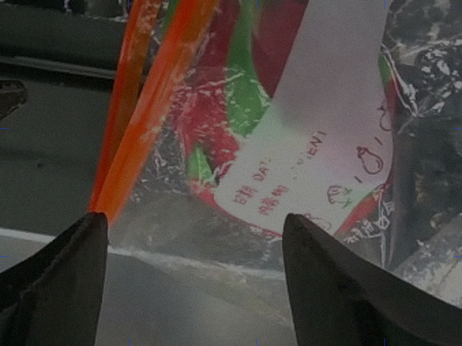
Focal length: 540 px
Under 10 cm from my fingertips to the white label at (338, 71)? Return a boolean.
true
